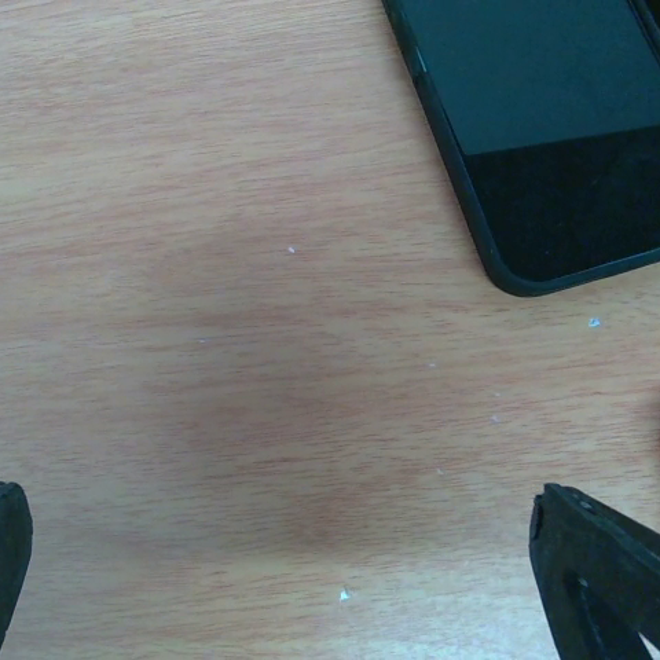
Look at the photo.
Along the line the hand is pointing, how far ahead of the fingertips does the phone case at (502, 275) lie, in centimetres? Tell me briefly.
Roughly 8.7 cm ahead of the tips.
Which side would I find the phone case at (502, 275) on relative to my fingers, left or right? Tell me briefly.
Right, no doubt.
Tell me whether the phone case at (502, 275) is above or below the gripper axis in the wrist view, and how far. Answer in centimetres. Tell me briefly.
Around 1.3 cm up, I think.
